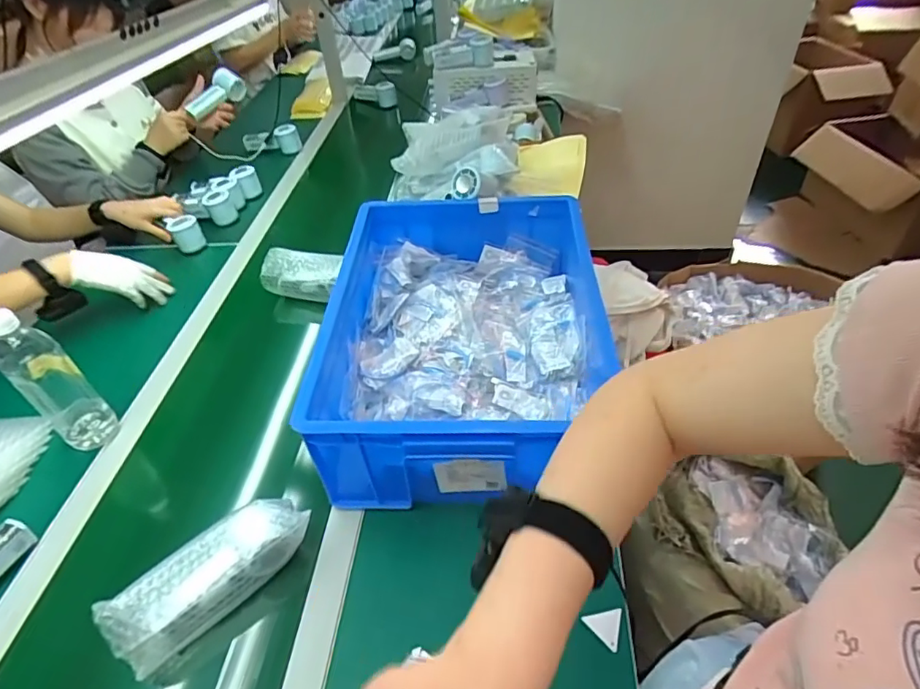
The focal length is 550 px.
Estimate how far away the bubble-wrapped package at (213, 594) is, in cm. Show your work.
Opposite edges: (109, 649), (310, 513)
True size ≈ 26.0 cm
Size in the image = √((310 - 109)² + (649 - 513)²) = 243 px
Distance from the camera = focal length × true size / size in the image = 550 × 26.0 / 243 = 58.8 cm
